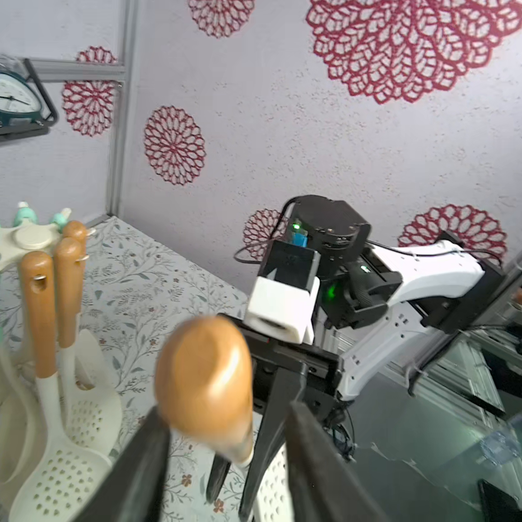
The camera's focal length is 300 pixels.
- The wooden handle seen at [71, 249] — how far ahead of the fingertips along the approach axis in inches?
- Roughly 6.2 inches ahead of the tips.
- Tell me the gap between the fingertips and the brown handle seen at [37, 267]. I need it in inches.
- 8.0 inches.
- what's the side-to-side gap from the fingers to the wooden handle seen at [71, 249]
I need it in inches.
- Just about 5.2 inches left.
